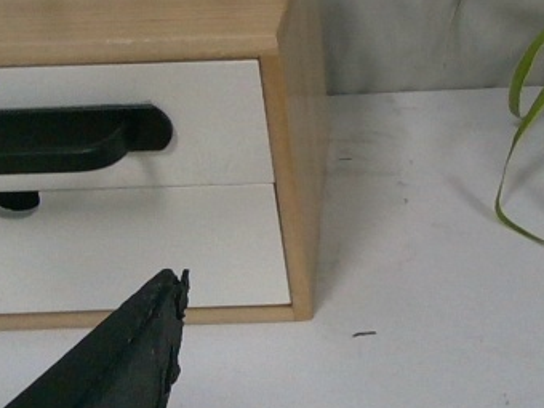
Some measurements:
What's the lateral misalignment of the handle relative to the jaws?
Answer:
Left: 0.193 metres.
